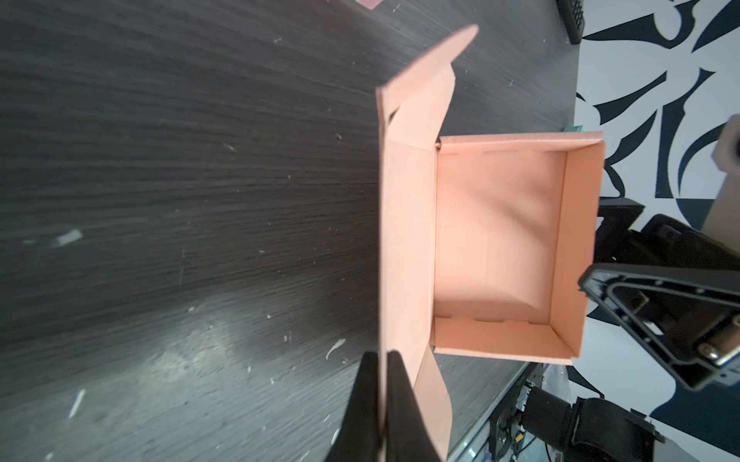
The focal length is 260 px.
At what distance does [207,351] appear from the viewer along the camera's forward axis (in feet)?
0.397

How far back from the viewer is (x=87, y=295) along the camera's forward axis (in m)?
0.094

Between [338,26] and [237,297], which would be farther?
[338,26]

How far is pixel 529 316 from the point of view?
21.3 cm

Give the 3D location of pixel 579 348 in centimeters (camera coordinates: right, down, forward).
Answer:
(13.8, 8.3, 17.9)

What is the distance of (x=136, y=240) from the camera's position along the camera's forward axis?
10.1cm

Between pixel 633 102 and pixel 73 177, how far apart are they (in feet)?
2.544

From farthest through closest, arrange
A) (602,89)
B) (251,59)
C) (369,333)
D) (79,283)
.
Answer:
(602,89)
(369,333)
(251,59)
(79,283)

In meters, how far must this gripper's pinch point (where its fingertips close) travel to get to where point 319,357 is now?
0.084

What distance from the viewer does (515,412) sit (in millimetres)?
390

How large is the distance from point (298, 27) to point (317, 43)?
0.038ft

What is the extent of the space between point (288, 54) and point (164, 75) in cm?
5.6

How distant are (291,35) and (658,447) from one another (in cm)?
53.6

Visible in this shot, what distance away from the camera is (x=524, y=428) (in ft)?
1.324

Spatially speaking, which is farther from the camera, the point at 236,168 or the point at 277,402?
the point at 277,402

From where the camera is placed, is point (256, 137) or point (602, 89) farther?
point (602, 89)

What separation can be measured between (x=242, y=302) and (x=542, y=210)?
0.214 m

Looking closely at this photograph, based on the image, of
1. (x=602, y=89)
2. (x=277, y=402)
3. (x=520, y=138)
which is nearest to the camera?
(x=277, y=402)

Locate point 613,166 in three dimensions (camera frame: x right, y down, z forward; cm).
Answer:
(49.3, -10.5, 54.6)

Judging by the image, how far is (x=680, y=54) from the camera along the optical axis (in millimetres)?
468

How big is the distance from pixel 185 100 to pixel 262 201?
0.050 meters

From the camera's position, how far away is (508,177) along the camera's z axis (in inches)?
7.98

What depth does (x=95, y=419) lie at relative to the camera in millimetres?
98

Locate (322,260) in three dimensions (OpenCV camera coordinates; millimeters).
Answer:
(-35, 23, 159)

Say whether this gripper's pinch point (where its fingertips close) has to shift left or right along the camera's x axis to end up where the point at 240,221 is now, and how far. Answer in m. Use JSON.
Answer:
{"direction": "left", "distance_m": 0.067}

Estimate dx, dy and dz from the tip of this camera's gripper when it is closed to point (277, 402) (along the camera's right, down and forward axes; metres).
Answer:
(-0.057, 0.046, 0.053)

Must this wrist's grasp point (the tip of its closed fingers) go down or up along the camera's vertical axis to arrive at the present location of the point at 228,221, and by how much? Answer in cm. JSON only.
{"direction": "up", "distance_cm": 5.0}
